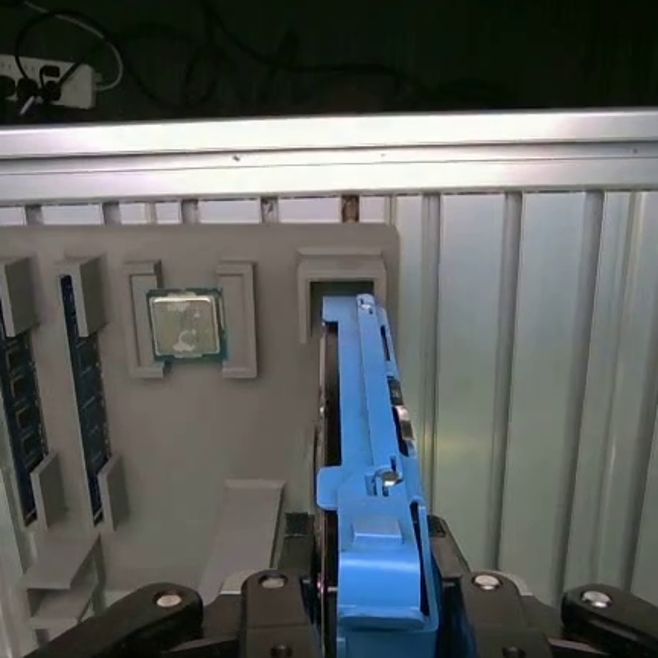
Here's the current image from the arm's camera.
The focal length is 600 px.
1. camera frame is x right, y up, z backward. where is the disk, in centimetres?
(0.8, -3.1, -16.3)
2. Determine the vector, in centimetres, from the camera's origin to the processor chip, with components along x right, y up, z backward.
(-7.3, -0.8, -29.5)
